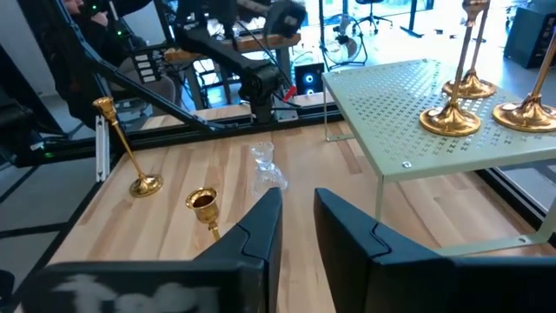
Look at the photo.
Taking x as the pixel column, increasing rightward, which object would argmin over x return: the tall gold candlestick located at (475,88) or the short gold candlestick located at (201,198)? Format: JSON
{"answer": "the short gold candlestick"}
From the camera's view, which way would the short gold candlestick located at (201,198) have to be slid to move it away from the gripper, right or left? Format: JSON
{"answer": "left"}
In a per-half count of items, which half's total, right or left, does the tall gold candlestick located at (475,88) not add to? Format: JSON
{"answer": "left"}
